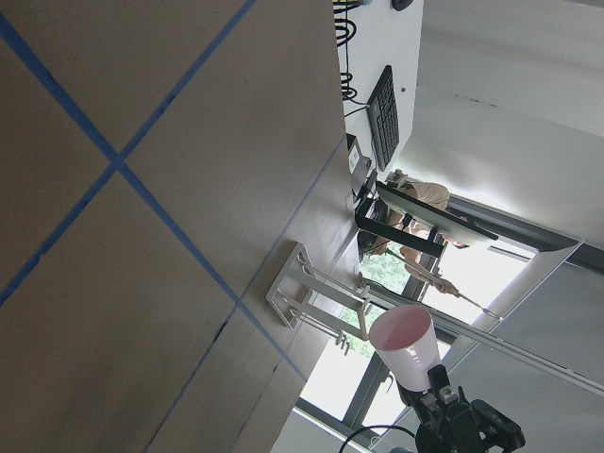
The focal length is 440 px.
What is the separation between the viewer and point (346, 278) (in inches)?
54.32

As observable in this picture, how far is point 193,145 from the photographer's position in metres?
0.485

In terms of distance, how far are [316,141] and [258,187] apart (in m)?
0.179

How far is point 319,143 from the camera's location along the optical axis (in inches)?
30.99

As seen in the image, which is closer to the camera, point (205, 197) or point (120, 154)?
point (120, 154)

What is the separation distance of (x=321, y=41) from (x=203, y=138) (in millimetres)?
273

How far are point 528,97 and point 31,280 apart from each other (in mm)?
2416

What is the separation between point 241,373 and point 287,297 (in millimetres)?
177

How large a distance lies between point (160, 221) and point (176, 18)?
20.7 centimetres

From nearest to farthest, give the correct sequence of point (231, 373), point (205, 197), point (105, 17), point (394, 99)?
1. point (105, 17)
2. point (205, 197)
3. point (231, 373)
4. point (394, 99)

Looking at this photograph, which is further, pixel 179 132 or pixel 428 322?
pixel 428 322

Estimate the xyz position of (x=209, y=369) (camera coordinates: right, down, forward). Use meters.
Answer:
(-0.157, 0.238, 0.743)

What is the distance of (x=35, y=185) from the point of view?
337mm

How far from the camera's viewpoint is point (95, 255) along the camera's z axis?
420mm

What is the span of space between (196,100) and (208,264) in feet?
0.774

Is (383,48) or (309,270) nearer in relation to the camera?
(309,270)

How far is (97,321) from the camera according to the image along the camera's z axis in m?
0.456

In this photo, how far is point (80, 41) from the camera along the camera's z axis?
326 mm

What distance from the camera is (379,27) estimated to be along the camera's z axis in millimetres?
1098

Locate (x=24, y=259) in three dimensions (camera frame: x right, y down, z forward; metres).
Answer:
(-0.224, 0.024, 0.353)

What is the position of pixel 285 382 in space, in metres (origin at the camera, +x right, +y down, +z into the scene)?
(-0.047, 0.423, 1.209)

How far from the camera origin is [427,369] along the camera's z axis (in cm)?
62.0

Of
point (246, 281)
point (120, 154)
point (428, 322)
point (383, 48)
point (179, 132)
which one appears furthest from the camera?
point (383, 48)
